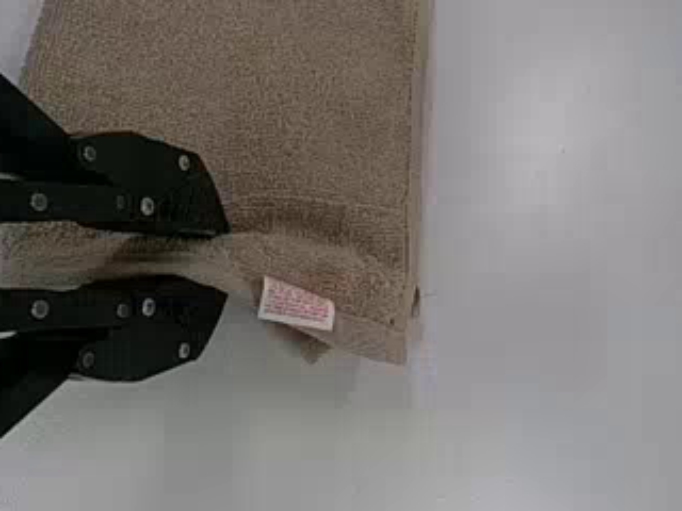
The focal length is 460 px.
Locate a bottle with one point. This image doesn't seem to have a bottle in it.
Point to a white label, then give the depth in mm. (297, 305), 177 mm
